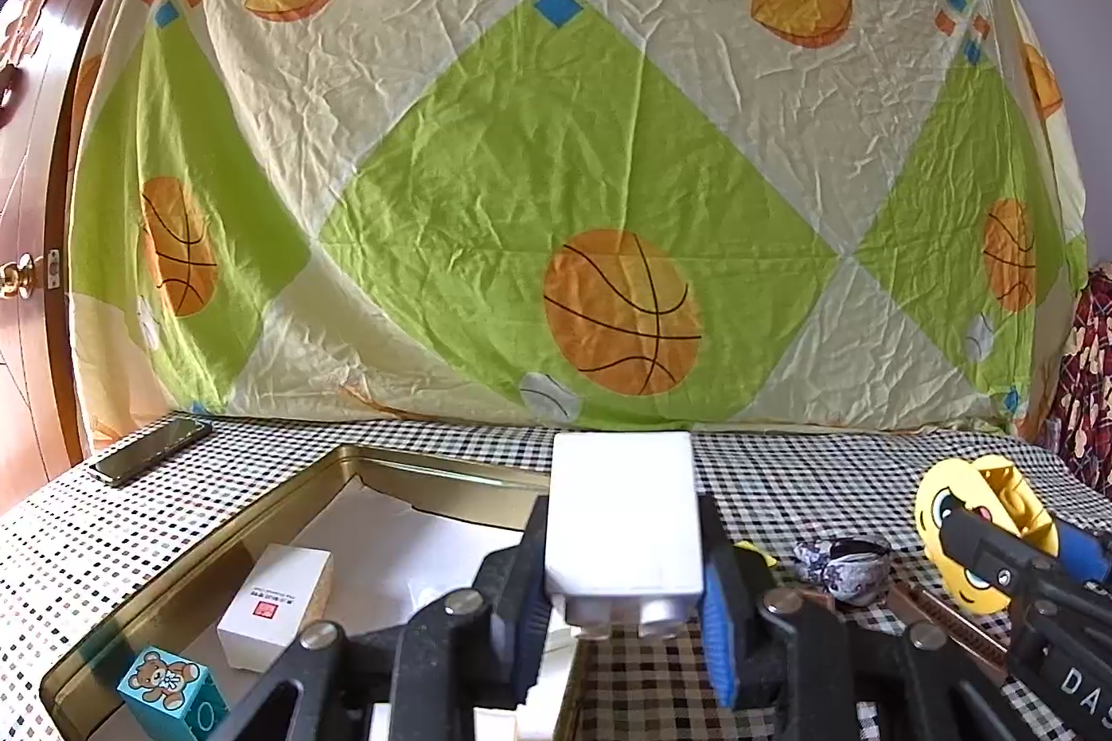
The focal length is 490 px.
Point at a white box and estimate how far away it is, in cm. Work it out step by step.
Position in the image: (626, 551)
Endpoints: (547, 535), (700, 535)
Span in pixels = 700 − 547 = 153 px
Physical span ≈ 3.1 cm
Depth = focal length × physical span ÷ span in pixels = 490 × 3.1 ÷ 153 = 9.9 cm
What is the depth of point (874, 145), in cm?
44.3
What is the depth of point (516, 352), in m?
0.457
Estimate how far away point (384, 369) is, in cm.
45.8
